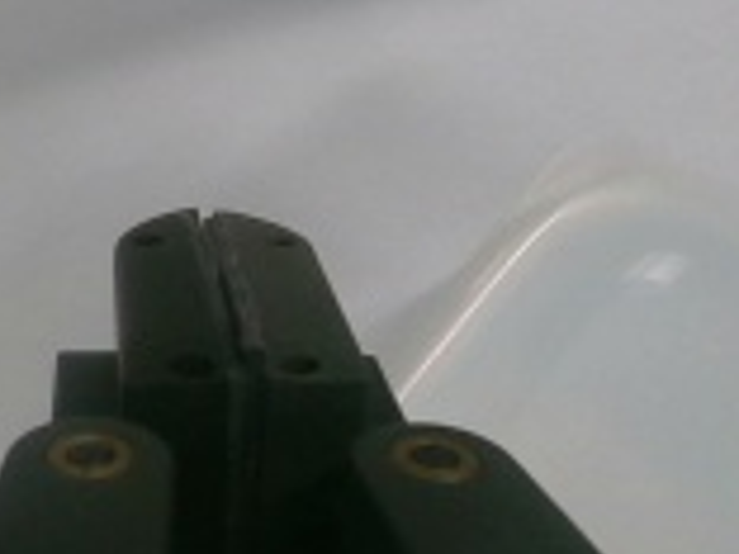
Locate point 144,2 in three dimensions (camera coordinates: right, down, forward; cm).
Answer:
(-4.3, -5.3, 19.6)

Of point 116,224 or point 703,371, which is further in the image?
point 703,371

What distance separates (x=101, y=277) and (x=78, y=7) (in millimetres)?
53

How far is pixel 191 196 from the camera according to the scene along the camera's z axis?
0.189 m

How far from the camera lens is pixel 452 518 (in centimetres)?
7.4

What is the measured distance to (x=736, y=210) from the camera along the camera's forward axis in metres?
0.237

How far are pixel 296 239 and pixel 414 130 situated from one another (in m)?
0.093

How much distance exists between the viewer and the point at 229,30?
0.202m

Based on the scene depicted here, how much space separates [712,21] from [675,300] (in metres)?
0.065

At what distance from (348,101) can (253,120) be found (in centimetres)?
2.0

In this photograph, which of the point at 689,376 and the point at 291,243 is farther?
the point at 689,376

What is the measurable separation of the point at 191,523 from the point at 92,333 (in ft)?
0.313

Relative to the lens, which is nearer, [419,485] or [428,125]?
[419,485]

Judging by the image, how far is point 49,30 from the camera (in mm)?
187

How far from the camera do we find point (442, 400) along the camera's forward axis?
7.83 inches

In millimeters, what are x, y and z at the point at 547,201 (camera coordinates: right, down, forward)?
(34, -15, 219)

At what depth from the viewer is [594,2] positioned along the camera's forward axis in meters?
0.237

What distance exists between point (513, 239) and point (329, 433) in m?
0.133

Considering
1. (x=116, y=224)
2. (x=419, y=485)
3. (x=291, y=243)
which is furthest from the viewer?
(x=116, y=224)

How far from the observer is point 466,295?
0.207 metres

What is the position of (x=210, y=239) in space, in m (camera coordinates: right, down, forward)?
(-0.019, -0.005, 0.122)

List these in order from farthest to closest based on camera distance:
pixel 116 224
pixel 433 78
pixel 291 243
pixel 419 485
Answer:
pixel 433 78
pixel 116 224
pixel 291 243
pixel 419 485

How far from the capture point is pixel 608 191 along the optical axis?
8.87 inches
